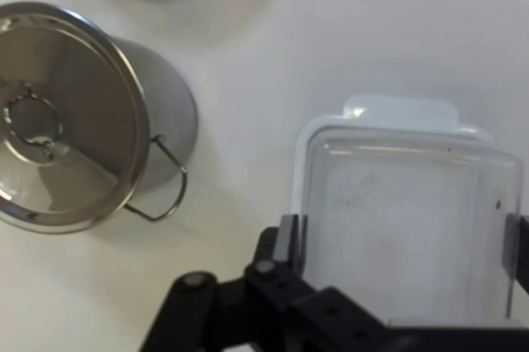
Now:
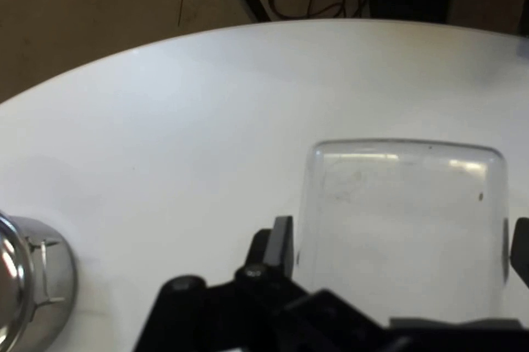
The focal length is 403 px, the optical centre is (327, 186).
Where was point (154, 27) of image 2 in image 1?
out of view
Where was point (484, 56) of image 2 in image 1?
out of view
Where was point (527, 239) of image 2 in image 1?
on the gripper
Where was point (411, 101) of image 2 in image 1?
out of view
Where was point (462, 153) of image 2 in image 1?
moved
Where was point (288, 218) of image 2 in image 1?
on the gripper
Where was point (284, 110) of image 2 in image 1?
out of view
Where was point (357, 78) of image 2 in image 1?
out of view
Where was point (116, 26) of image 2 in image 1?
out of view
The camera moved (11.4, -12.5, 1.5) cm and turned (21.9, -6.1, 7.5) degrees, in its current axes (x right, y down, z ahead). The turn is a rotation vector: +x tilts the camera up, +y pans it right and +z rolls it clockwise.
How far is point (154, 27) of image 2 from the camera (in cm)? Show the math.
Match in image 1: out of view, so can't triangulate
Depth ≈ 113.3 cm
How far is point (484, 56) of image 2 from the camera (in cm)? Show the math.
Match in image 1: out of view, so can't triangulate
Depth ≈ 22.9 cm
